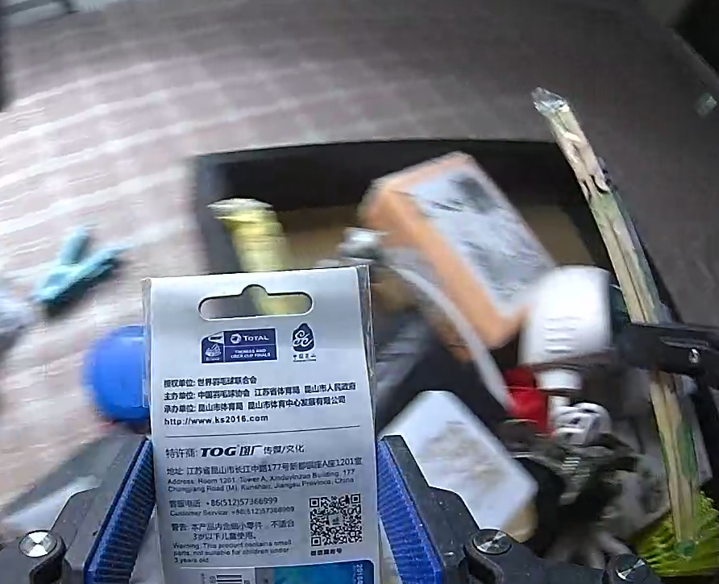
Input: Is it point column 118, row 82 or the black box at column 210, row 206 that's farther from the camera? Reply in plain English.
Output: Point column 118, row 82 is the more distant one.
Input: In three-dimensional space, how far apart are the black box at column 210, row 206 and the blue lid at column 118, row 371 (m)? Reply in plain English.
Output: About 0.087 m, straight-line.
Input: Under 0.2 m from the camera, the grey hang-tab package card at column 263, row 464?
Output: Yes
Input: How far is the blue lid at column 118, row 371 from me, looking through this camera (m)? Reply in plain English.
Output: 0.196 m from the camera.
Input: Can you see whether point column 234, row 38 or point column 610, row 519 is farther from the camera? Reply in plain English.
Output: Probably point column 234, row 38.
